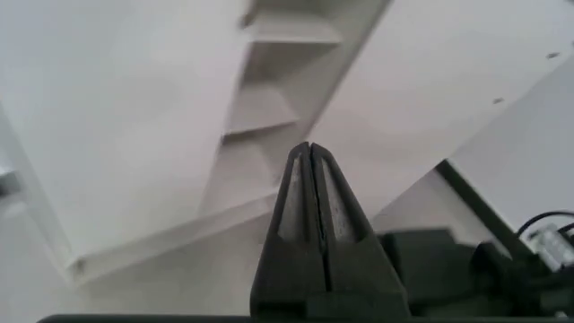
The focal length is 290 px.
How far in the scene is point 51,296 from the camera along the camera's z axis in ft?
1.323

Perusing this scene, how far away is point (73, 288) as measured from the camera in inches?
16.71
